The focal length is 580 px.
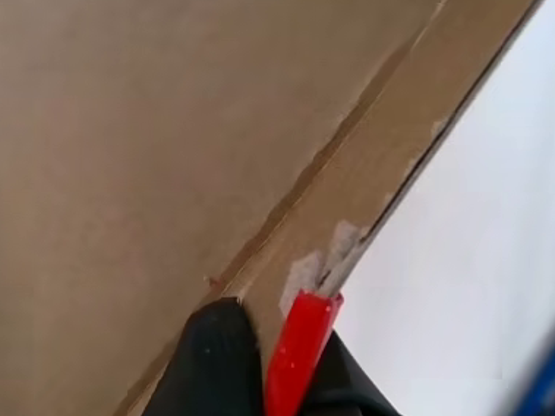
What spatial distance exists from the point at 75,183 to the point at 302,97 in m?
0.08

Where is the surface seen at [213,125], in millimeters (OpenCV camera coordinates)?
(-21, -26, 186)

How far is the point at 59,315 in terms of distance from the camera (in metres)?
0.18

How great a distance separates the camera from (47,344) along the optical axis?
179 millimetres

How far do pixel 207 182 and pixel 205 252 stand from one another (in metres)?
0.02

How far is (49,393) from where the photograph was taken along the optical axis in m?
0.18

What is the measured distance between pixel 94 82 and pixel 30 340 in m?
0.09

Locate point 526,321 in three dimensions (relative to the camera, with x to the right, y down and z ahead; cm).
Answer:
(9.3, 4.3, 22.3)

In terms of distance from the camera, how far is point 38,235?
0.18 meters

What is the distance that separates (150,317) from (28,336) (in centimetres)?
4.0

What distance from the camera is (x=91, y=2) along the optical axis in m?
0.18

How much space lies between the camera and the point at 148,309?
7.27 inches

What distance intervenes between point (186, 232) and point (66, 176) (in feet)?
0.14

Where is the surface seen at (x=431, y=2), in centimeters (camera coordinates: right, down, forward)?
(4.8, -6.5, 19.6)

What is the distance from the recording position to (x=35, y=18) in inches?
7.07

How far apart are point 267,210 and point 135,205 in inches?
1.67

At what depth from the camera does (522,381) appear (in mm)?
223

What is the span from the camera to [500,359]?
0.726ft
